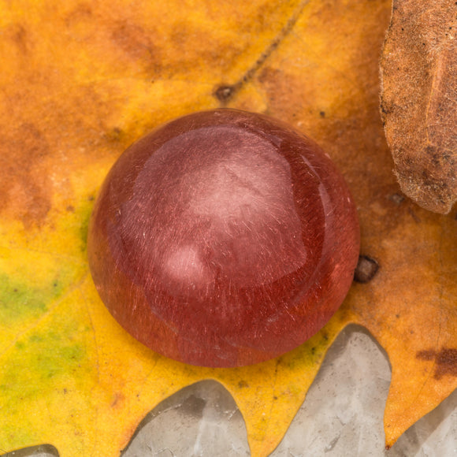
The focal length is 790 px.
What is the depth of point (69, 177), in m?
0.07
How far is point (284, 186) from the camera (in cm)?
5.9
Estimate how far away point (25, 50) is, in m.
0.07
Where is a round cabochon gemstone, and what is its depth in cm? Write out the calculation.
Location: (223, 239)
Edge pixels: (91, 256), (355, 221)
Size in pixels = √((355 - 91)² + (256 - 221)²) = 266 px
Physical size ≈ 2.0 cm
Distance from the camera = focal length × physical size / size in pixels = 790 × 2.0 / 266 = 5.9 cm
